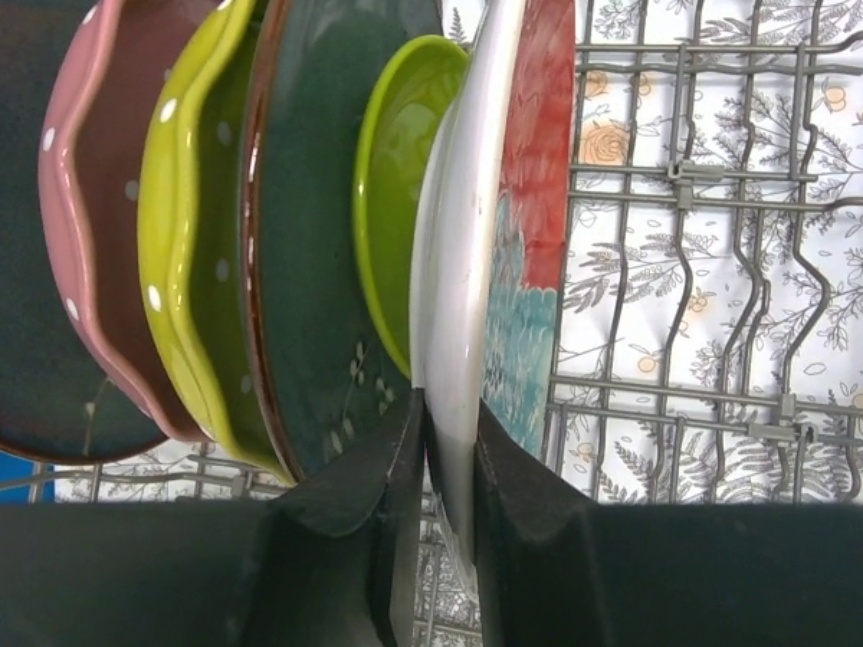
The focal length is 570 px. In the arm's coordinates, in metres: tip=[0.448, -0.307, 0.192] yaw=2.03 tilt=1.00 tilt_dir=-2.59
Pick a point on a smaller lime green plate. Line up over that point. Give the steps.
Smaller lime green plate: at (417, 88)
Spot straight below the gripper: (443, 406)
Gap right in the picture ~ -0.019 m
Gap up in the picture ~ 0.122 m
Picture right, in the arm's axes = (cos(yaw), sin(yaw)) = (cos(2.03), sin(2.03)) = (-0.443, 0.896)
Picture up, in the arm's axes = (-sin(yaw), cos(yaw)) = (-0.896, -0.443)
Move = gap right * picture right + gap up * picture up = -0.019 * (-0.443, 0.896) + 0.122 * (-0.896, -0.443) = (-0.101, -0.071) m
Goal = tip + move = (0.448, -0.307) + (-0.101, -0.071) = (0.347, -0.378) m
Length of the move = sqrt((-0.101)**2 + (-0.071)**2) = 0.123 m
Lined up before moving (within 0.02 m)? 0.123 >= 0.02, so no
